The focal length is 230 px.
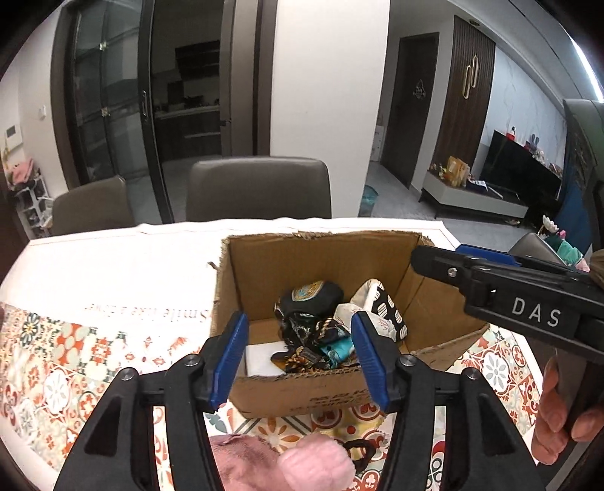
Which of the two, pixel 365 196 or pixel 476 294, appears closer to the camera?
pixel 476 294

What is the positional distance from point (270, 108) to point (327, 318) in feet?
3.818

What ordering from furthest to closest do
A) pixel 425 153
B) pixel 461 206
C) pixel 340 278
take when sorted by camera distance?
pixel 425 153
pixel 461 206
pixel 340 278

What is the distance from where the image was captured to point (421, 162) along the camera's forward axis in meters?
2.282

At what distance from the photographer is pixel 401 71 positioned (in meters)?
2.241

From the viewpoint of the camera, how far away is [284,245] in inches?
9.52

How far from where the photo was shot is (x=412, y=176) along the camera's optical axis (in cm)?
252.1

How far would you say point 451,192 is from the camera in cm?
187.6

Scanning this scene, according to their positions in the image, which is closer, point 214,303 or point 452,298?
point 214,303

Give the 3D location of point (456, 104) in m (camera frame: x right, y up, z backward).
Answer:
(1.619, 1.575, -1.593)

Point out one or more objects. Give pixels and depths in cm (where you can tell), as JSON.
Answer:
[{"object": "dark patterned scarf", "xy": [313, 339], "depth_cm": 23.7}, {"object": "black-and-white spotted pouch", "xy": [385, 309], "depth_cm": 25.9}, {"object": "dark hair tie", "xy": [356, 449]}, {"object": "patterned tablecloth", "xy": [76, 358]}, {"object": "white cloth", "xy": [261, 358], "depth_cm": 27.6}, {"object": "open cardboard box", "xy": [261, 264], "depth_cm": 25.3}]

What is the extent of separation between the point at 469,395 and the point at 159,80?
13.198ft

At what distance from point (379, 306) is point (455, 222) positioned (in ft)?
8.251

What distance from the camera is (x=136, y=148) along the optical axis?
44.20 inches

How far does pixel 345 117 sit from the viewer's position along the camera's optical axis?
1099 mm

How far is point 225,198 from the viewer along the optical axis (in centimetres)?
55.2

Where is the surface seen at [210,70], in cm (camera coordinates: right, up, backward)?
(-126.0, 262.5, -230.8)

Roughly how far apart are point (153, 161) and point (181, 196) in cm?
94.3
